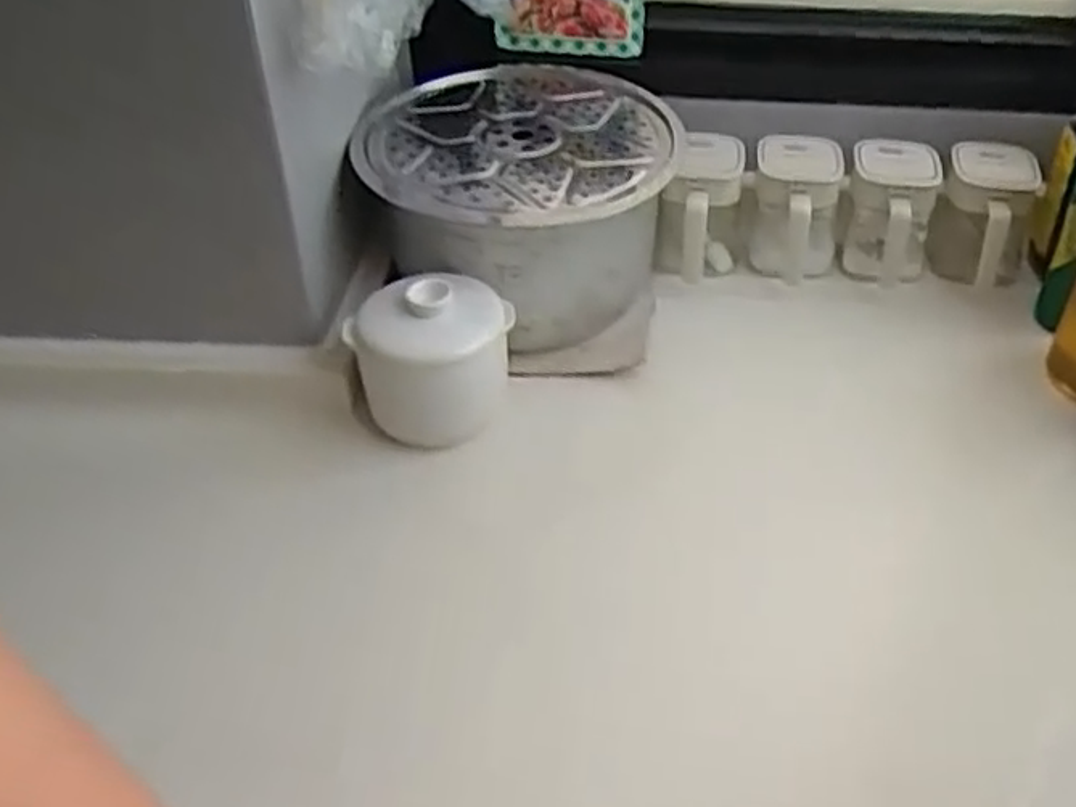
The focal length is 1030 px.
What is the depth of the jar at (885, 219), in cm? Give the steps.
Opposite edges: (900, 139), (883, 283)
Physical size ≈ 12.8 cm
Apparent size = √((900 − 883)² + (283 − 139)²) = 145 px
Depth = focal length × physical size ÷ apparent size = 1030 × 12.8 ÷ 145 = 90.9 cm
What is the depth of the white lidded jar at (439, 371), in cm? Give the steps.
Opposite edges: (428, 273), (428, 448)
Physical size ≈ 12.3 cm
Apparent size = 448 − 273 = 175 px
Depth = focal length × physical size ÷ apparent size = 1030 × 12.3 ÷ 175 = 72.4 cm
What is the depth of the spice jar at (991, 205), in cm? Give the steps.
Opposite edges: (1002, 142), (966, 283)
Physical size ≈ 12.8 cm
Apparent size = √((1002 − 966)² + (283 − 142)²) = 146 px
Depth = focal length × physical size ÷ apparent size = 1030 × 12.8 ÷ 146 = 90.3 cm
